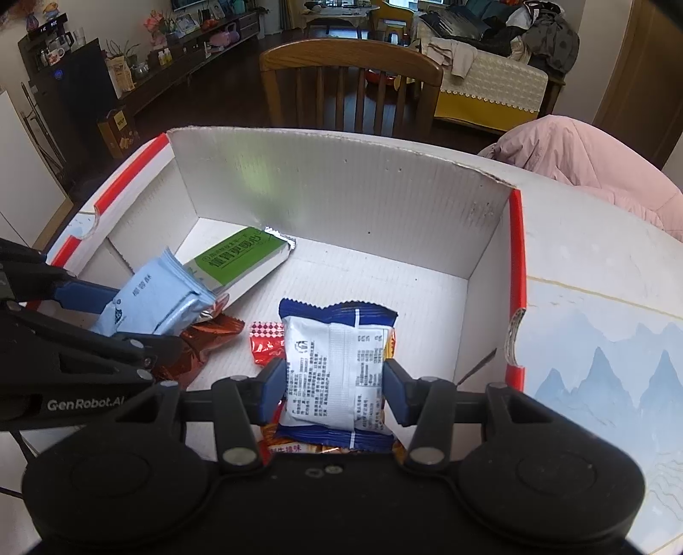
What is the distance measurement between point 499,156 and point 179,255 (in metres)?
0.621

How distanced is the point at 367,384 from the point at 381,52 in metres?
0.768

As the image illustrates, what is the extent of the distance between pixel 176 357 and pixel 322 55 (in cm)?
77.7

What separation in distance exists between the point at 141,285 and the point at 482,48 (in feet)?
6.267

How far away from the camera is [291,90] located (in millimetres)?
2108

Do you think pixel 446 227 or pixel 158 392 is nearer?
pixel 158 392

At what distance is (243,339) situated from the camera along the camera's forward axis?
0.787ft

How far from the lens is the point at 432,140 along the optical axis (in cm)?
160.3

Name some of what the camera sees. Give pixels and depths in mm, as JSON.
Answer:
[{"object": "white-and-blue packet", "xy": [340, 372], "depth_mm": 140}]

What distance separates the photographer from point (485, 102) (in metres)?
1.381

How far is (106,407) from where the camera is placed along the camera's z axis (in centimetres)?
8.5

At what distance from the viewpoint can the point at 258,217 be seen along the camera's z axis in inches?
11.22

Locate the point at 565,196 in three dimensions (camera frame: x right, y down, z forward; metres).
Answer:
(0.310, -0.128, 0.334)

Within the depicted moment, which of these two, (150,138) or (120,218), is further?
(150,138)

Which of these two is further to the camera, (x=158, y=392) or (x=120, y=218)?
(x=120, y=218)

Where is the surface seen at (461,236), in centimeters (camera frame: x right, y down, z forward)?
(9.6, -4.1, 22.8)

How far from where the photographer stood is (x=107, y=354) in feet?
0.337

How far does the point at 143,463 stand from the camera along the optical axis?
0.155 ft
